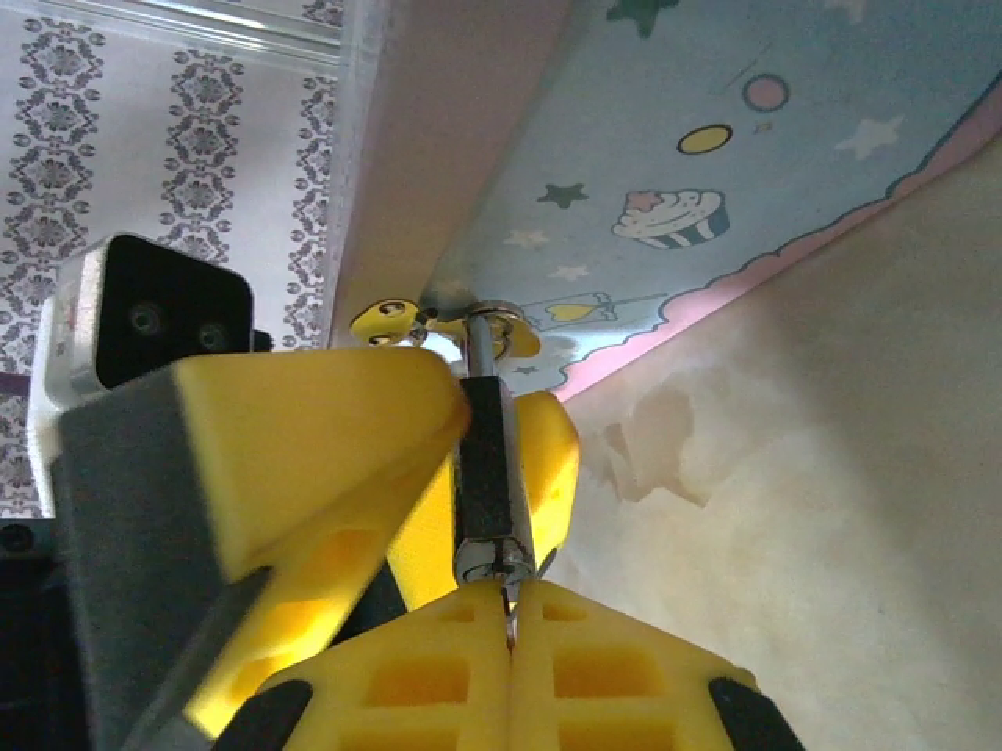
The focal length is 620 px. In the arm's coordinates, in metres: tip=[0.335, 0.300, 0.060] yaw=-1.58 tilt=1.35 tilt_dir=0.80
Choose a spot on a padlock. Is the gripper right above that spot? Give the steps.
Padlock: pixel (489, 454)
Where the gripper would land: (505, 614)
Gap right in the picture ≈ 0.002 m
Gap up in the picture ≈ 0.024 m
Picture right, in the arm's axes = (cos(yaw), sin(yaw)) = (cos(-1.58), sin(-1.58)) = (-0.009, -1.000)
Picture up, in the arm's axes = (-sin(yaw), cos(yaw)) = (1.000, -0.009)
Move = gap right · picture right + gap up · picture up = 0.002 · (-0.009, -1.000) + 0.024 · (1.000, -0.009) = (0.024, -0.002) m
New position = tip + move = (0.335, 0.300) + (0.024, -0.002) = (0.359, 0.298) m
Length of the move = √(0.024² + (-0.002)²) = 0.024 m
Lined up (within 0.02 m)? 0.024 ≥ 0.02, so no
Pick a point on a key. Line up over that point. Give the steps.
Key: pixel (512, 592)
Where the gripper would land: (505, 614)
Gap right in the picture ≈ 0.009 m
Gap up in the picture ≈ 0.003 m
Picture right, in the arm's axes = (cos(yaw), sin(yaw)) = (cos(-1.58), sin(-1.58)) = (-0.009, -1.000)
Picture up, in the arm's axes = (-sin(yaw), cos(yaw)) = (1.000, -0.009)
Move = gap right · picture right + gap up · picture up = 0.009 · (-0.009, -1.000) + 0.003 · (1.000, -0.009) = (0.003, -0.009) m
New position = tip + move = (0.335, 0.300) + (0.003, -0.009) = (0.338, 0.291) m
Length of the move = √(0.003² + (-0.009)²) = 0.009 m
Lined up before moving (within 0.02 m)? 0.009 < 0.02, so yes
